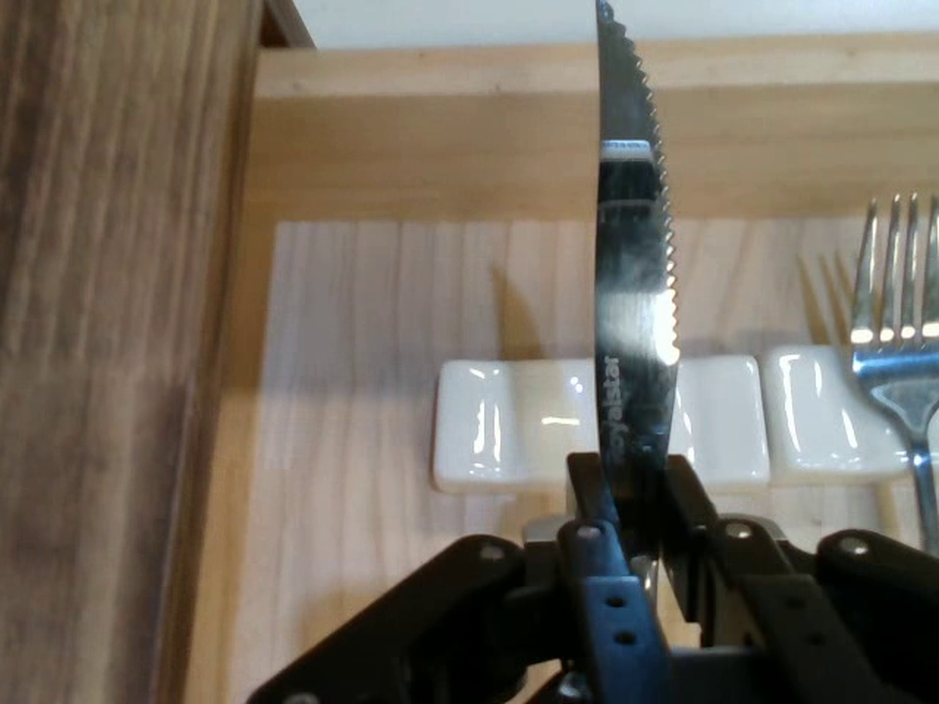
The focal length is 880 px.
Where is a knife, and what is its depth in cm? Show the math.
Pixel: (634, 297)
Opposite edges: (594, 294), (674, 294)
Apparent size = 674 − 594 = 80 px
True size ≈ 1.5 cm
Distance from the camera = focal length × true size ÷ apparent size = 880 × 1.5 ÷ 80 = 16.5 cm
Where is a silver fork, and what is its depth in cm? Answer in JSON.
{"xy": [895, 329], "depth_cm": 27.1}
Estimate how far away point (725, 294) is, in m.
0.310
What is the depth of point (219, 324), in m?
0.219
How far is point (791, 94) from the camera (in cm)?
23.6
